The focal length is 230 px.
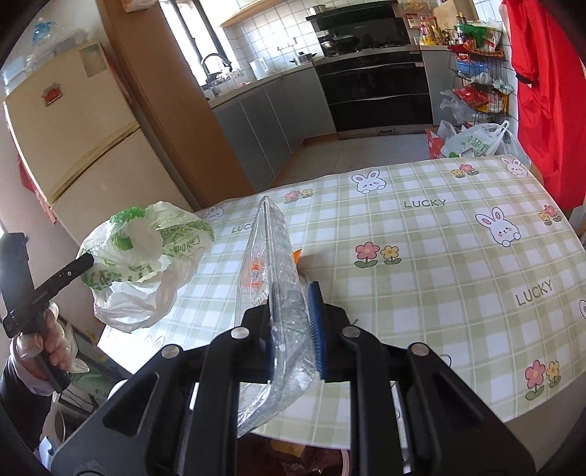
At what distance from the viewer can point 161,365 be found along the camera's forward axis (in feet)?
0.185

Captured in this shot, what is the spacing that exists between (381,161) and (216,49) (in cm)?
210.7

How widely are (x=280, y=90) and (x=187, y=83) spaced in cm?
109.0

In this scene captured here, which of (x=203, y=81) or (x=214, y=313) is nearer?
(x=214, y=313)

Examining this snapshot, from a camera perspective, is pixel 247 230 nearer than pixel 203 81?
Yes

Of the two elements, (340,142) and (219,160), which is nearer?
(219,160)

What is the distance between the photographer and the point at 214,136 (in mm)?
968

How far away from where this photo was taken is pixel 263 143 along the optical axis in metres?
1.496

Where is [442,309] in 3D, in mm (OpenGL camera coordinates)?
(203, -104, -247)

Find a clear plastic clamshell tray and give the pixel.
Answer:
(269,264)

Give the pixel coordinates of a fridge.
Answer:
[73,146]

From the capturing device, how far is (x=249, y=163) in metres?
1.361

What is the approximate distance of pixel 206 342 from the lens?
0.341 m

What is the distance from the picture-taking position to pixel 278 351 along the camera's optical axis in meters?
0.078

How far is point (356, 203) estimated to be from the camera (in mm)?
473

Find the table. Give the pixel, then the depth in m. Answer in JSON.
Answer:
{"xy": [439, 256], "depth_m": 0.306}

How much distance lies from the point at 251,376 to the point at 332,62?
6.698 ft

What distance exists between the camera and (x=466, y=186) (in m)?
0.384

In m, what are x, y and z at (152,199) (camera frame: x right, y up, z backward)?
(-0.556, 0.137, -0.754)

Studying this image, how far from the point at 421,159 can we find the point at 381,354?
1.659 m
